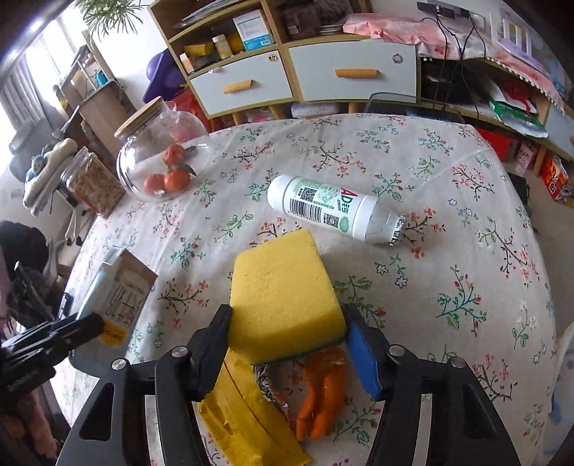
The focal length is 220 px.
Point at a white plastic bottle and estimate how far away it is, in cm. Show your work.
Pixel: (334, 210)
Edges: (331, 229), (341, 188)
Size in pixels = √((341 − 331)² + (229 − 188)²) = 42 px
Actual size ≈ 3.2 cm
Distance from the camera = focal length × actual size / size in pixels = 220 × 3.2 / 42 = 16.8 cm
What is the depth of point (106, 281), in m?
0.133
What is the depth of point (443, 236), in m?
0.152
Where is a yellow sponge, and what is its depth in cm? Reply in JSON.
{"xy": [283, 290], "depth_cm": 11.7}
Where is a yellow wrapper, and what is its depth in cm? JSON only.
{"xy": [237, 412], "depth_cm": 11.3}
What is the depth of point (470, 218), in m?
0.150
